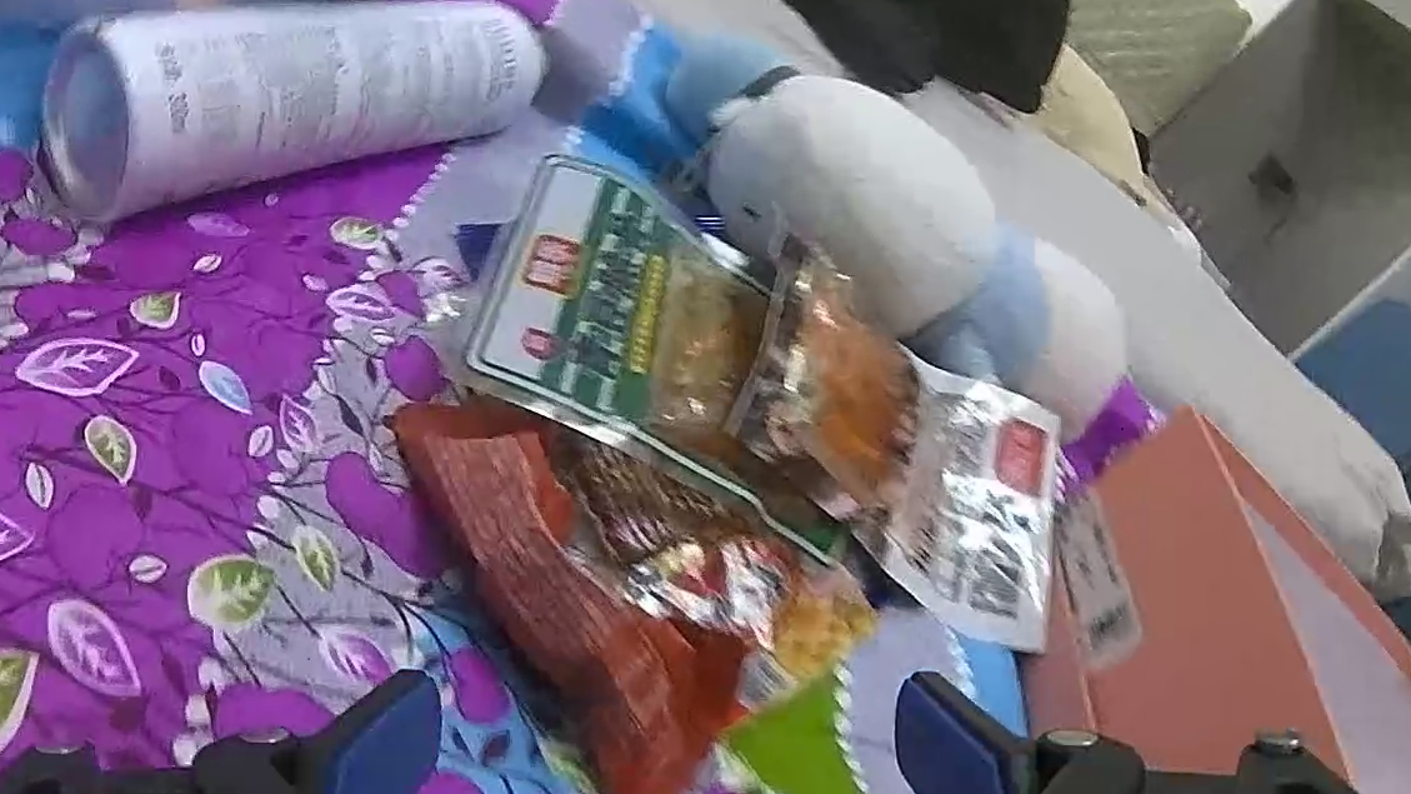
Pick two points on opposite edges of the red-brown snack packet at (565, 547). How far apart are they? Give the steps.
Actual span ≈ 11.7 cm
Edges: (474, 401), (700, 762)
Span in pixels = √((700 − 474)² + (762 − 401)²) = 426 px
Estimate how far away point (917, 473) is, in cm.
35.1
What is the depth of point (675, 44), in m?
0.436
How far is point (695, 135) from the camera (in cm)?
41.4
